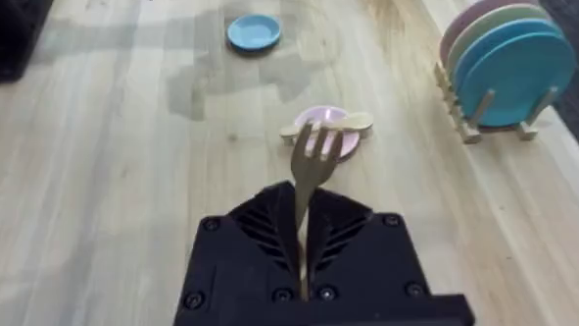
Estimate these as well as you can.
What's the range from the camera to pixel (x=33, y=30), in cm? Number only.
55.8
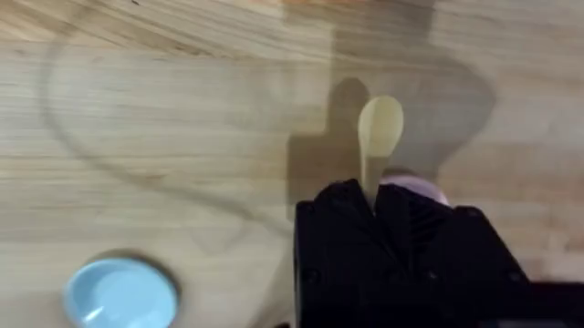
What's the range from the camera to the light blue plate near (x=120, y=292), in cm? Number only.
25.6
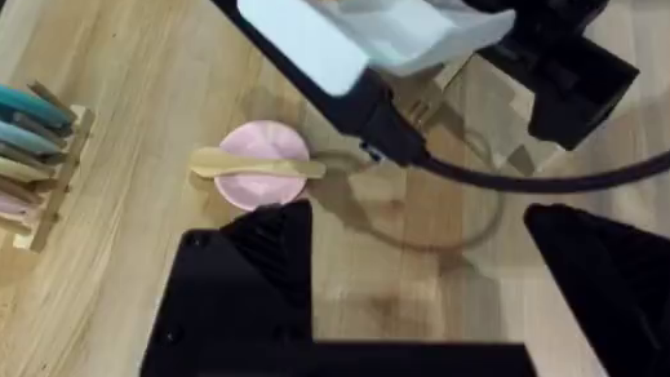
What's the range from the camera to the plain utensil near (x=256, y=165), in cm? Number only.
37.7
